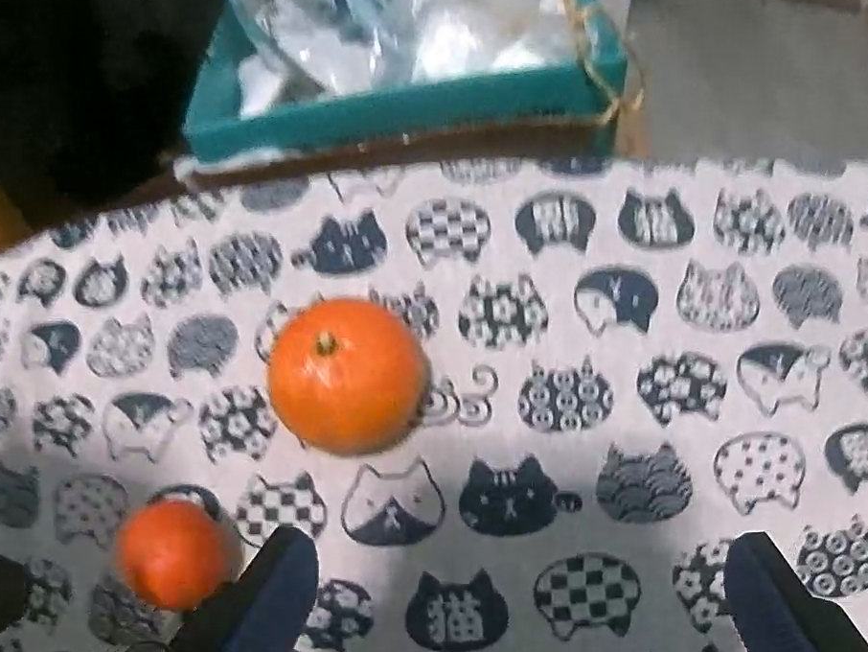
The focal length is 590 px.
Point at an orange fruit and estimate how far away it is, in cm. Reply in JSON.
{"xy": [345, 366], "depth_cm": 20.8}
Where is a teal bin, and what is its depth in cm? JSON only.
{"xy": [563, 89], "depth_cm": 40.7}
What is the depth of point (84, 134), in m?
0.49
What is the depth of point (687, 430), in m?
0.25
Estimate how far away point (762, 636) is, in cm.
9.4
